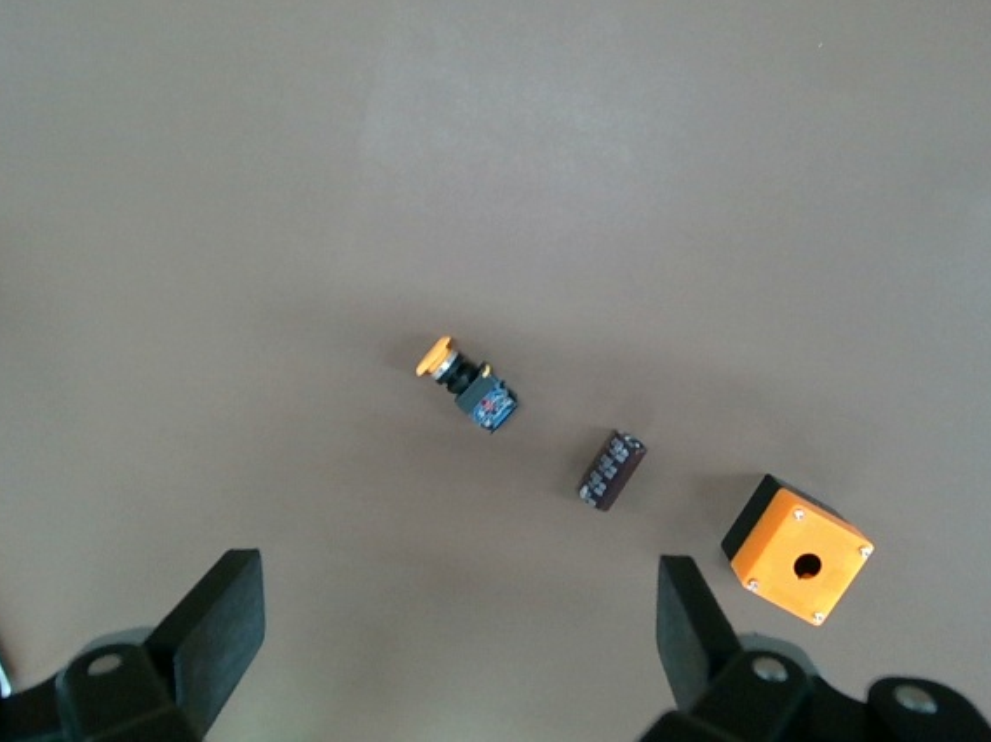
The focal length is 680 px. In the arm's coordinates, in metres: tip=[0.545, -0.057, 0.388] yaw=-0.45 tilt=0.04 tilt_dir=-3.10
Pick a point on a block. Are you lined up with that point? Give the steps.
Block: pixel (795, 551)
Where the gripper would land: (510, 335)
Offset right in the image ≈ 0.213 m
Offset up in the image ≈ -0.158 m
Image right, in the arm's axes = (cos(yaw), sin(yaw)) = (cos(-0.45), sin(-0.45)) = (0.900, -0.435)
Image up, in the arm's axes = (-sin(yaw), cos(yaw)) = (0.435, 0.900)
Move = offset right × image right + offset up × image up = 0.213 × (0.900, -0.435) + (-0.158) × (0.435, 0.900) = (0.123, -0.235) m
Goal = tip + move = (0.545, -0.057) + (0.123, -0.235) = (0.668, -0.292) m
Distance to move = √(0.123² + (-0.235)²) = 0.265 m
Lined up (within 0.02 m)? 0.265 ≥ 0.02, so no
